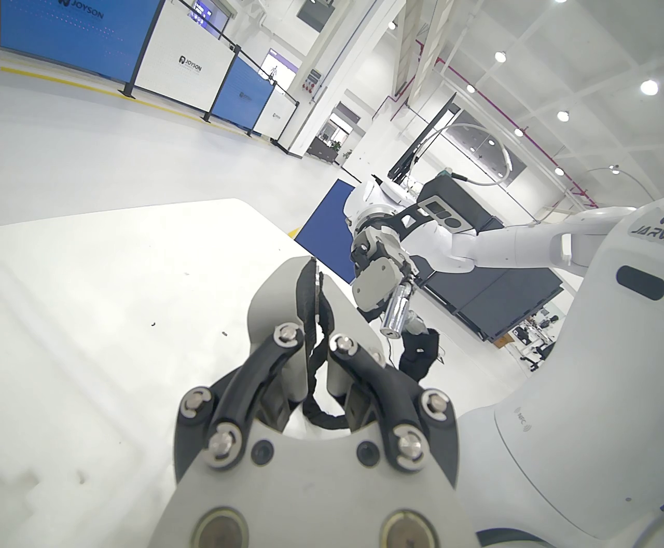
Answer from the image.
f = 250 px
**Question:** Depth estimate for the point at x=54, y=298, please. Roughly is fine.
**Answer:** Somewhere near 27 centimetres.

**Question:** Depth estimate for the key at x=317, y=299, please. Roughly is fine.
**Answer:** Somewhere near 12 centimetres.

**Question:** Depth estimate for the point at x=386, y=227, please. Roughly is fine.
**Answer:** Somewhere near 34 centimetres.

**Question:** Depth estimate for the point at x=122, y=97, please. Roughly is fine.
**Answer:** Somewhere near 247 centimetres.

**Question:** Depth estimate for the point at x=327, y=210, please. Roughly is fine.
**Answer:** Somewhere near 131 centimetres.

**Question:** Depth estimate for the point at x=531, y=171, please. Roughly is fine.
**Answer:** Somewhere near 579 centimetres.

